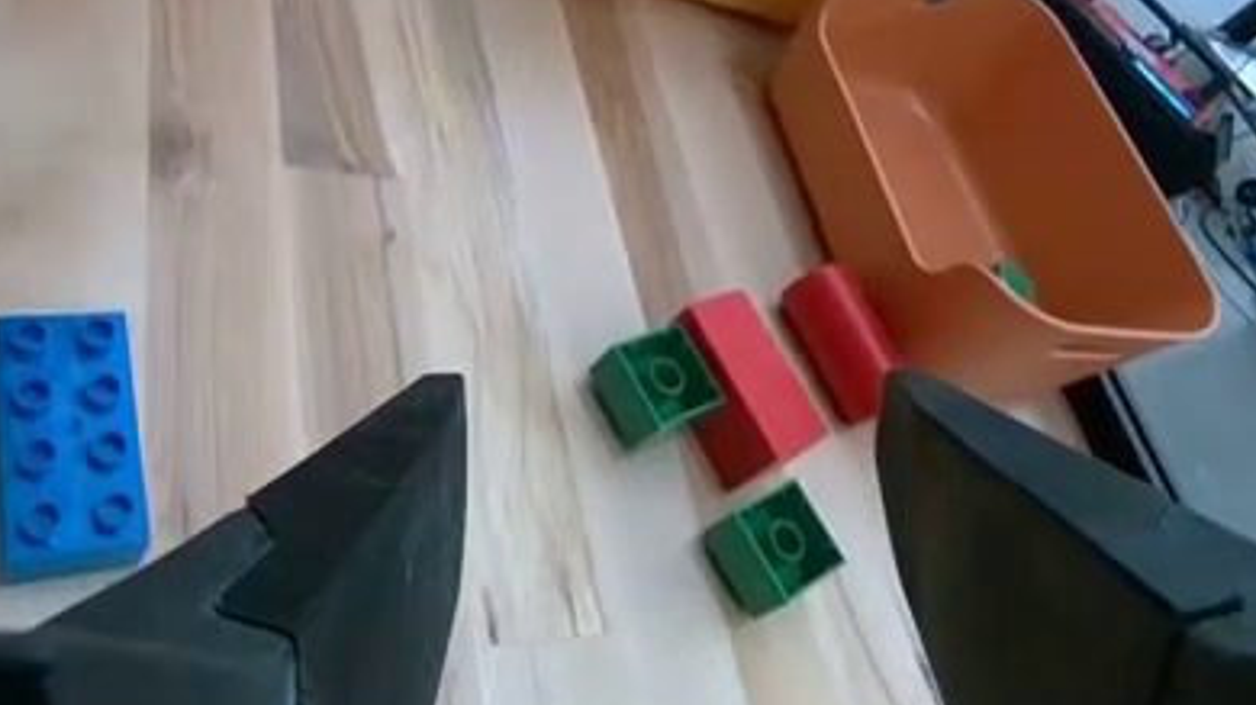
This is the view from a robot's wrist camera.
Q1. Reading the image from its left edge, does the green brick at <777, 555> come later than the blue block at <69, 445>?
A1. yes

Q2. Which direction, left or right as seen by the camera, moves the green brick at <777, 555> horizontally farther from the blue block at <69, 445>?
A2. right

